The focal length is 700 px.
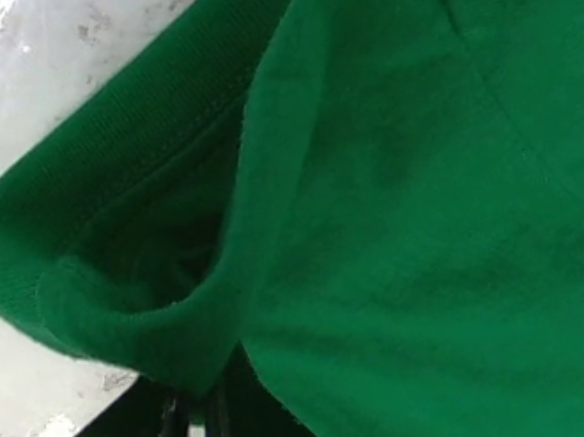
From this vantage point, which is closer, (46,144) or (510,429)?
(46,144)

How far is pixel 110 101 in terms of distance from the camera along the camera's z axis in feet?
0.431

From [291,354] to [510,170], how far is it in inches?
2.39

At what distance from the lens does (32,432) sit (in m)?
0.164

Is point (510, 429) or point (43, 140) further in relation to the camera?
point (510, 429)

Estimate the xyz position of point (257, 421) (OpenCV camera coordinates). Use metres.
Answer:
(-0.005, 0.027, 0.091)

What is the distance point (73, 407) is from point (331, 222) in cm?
7.8

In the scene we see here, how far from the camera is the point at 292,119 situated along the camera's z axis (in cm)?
13.3

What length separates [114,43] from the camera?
13.0 centimetres

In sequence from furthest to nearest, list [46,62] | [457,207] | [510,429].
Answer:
1. [510,429]
2. [457,207]
3. [46,62]

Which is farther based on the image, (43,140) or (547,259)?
(547,259)

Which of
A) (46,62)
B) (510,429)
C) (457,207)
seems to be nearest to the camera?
(46,62)

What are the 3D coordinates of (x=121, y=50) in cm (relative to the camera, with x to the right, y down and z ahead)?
(-3.3, -3.2, 13.1)

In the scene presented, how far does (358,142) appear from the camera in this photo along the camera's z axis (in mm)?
144

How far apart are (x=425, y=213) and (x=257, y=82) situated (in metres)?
0.047

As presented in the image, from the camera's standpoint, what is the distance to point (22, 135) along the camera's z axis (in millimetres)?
134

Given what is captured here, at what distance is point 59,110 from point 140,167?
2.0cm

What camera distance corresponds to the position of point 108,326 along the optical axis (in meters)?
0.114

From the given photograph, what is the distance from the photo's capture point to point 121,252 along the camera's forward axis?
139mm

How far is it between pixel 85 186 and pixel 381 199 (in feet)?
0.198

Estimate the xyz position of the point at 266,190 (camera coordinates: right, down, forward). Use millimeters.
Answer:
(-5, -5, 132)

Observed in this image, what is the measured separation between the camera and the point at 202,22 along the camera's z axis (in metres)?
0.130
